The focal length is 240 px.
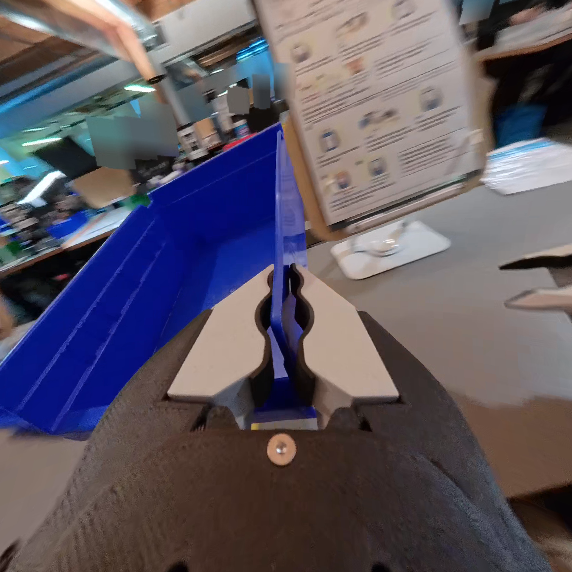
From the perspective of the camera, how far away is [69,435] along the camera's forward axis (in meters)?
0.171

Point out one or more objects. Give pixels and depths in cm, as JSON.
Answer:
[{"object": "instruction board", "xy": [377, 102], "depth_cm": 40.1}, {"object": "blue bin", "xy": [192, 253], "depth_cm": 36.7}, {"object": "grey table", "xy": [433, 325], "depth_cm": 40.1}]

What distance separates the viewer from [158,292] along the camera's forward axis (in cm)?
29.5

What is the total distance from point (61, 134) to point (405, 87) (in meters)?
7.221

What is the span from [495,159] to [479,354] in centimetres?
72.0

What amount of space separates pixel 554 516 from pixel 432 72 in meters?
0.597

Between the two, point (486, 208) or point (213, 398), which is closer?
point (213, 398)

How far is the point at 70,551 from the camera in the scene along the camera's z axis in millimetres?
38

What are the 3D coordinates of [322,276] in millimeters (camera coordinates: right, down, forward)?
(90, -23, 589)

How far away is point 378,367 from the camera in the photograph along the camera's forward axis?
0.237 ft

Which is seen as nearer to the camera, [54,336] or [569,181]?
[54,336]

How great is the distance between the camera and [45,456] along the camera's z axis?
449mm

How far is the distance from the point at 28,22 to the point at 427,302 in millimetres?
4861

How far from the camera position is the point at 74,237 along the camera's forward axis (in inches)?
77.09

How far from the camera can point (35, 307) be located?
220.5 centimetres

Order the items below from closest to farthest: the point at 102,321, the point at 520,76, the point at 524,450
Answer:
the point at 102,321, the point at 524,450, the point at 520,76

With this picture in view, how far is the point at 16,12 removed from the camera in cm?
253.2

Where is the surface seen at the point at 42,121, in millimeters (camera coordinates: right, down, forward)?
(-4982, -3363, 4904)
